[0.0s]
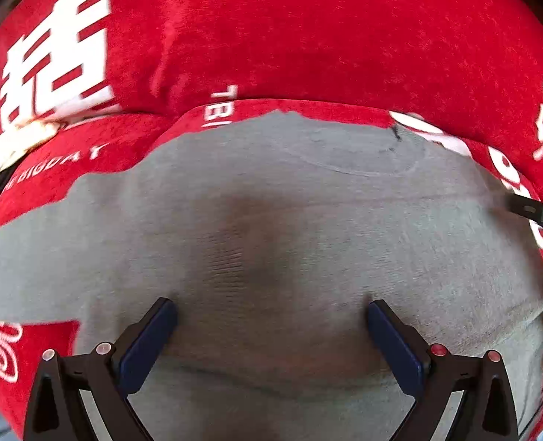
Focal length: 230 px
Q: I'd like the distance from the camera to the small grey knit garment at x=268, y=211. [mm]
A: About 150 mm.
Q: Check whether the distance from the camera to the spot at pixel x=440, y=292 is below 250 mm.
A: Yes.
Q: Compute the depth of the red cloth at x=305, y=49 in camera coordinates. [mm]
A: About 187 mm.
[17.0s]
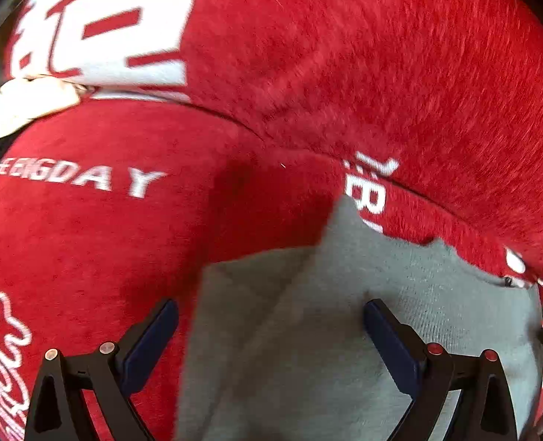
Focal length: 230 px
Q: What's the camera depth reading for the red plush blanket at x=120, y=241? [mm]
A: About 128 mm.
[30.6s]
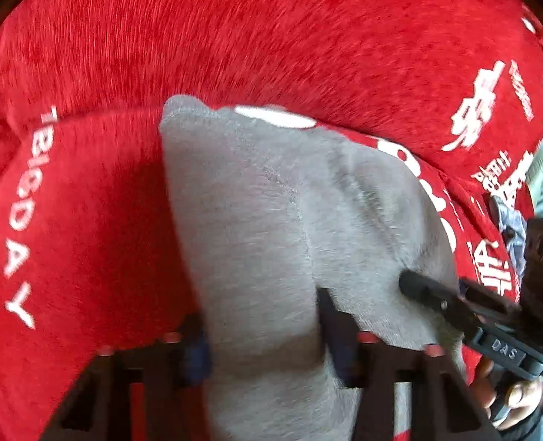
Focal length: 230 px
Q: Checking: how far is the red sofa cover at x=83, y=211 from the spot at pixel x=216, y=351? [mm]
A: About 144 mm.
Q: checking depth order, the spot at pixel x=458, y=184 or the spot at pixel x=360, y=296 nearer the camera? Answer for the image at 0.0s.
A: The spot at pixel x=360, y=296.
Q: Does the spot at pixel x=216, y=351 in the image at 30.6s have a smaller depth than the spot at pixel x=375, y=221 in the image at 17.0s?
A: Yes.
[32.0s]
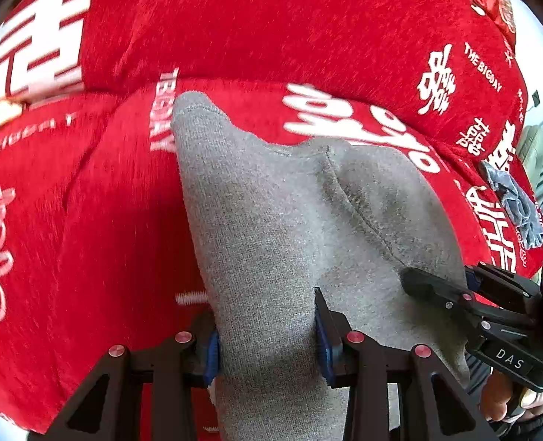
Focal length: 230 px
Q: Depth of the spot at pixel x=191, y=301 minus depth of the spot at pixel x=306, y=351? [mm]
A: About 74 mm.
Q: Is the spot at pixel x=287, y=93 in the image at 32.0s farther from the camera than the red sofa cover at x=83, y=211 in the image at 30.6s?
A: Yes.
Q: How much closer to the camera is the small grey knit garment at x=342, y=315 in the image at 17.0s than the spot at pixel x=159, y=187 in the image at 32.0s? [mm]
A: 88 mm.
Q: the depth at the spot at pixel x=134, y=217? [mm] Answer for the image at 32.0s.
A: About 179 mm.
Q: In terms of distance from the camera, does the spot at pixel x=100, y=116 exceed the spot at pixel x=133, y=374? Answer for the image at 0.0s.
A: Yes.
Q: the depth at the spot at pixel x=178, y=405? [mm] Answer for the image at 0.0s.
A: About 82 mm.
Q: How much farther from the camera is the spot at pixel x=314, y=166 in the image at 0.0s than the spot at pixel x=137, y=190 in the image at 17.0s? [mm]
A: 31 mm.
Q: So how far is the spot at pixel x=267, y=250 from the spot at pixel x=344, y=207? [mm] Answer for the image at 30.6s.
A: About 82 mm.
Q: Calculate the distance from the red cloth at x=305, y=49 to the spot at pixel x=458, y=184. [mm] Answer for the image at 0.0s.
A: About 207 mm.
